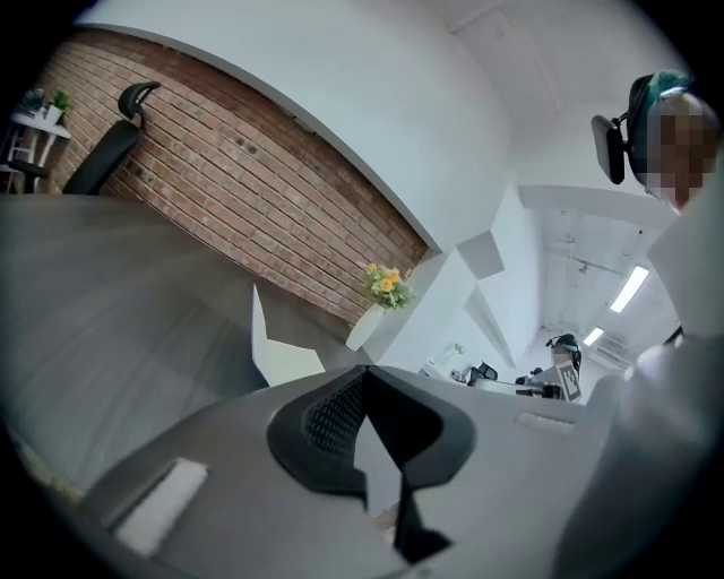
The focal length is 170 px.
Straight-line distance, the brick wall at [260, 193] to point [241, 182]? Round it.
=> approx. 10 cm
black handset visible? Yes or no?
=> no
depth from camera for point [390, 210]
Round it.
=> approx. 87 cm
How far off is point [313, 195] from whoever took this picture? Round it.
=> approx. 69 cm
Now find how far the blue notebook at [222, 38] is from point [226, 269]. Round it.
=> I don't see a blue notebook.
